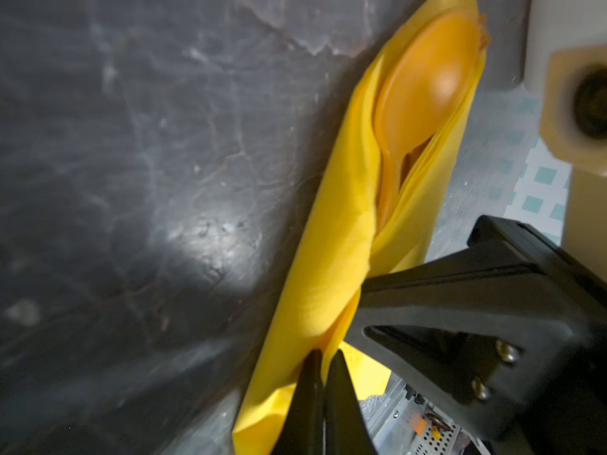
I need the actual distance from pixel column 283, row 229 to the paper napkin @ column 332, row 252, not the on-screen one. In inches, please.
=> Straight line: 0.7 in.
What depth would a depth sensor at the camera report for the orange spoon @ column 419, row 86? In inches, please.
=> Looks like 3.2 in.
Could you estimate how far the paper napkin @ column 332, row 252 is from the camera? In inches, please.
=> Roughly 3.2 in from the viewpoint.
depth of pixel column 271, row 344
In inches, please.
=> Estimated at 3.5 in.
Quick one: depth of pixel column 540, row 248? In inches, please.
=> Roughly 4.1 in.
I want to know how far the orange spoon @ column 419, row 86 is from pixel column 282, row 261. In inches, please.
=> I get 2.8 in.
